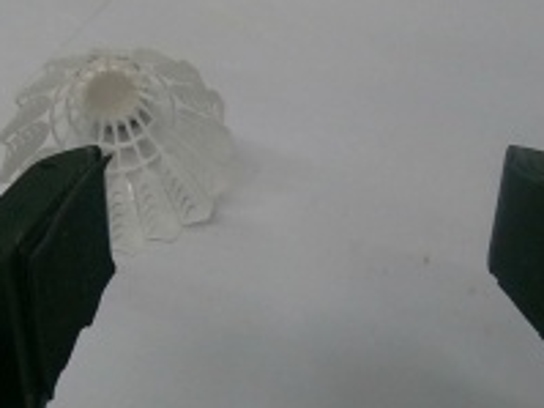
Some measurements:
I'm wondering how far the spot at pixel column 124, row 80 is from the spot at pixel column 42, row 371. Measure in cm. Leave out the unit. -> 10.7
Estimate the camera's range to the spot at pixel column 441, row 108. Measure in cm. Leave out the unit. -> 20.5
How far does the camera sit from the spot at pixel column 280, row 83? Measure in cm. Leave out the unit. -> 22.4
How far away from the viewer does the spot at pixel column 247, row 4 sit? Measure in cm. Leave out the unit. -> 26.7
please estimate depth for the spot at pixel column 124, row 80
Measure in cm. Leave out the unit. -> 16.5
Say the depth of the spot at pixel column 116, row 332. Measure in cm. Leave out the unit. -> 15.9
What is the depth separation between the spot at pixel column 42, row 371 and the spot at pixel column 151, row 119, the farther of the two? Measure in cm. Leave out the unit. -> 9.8
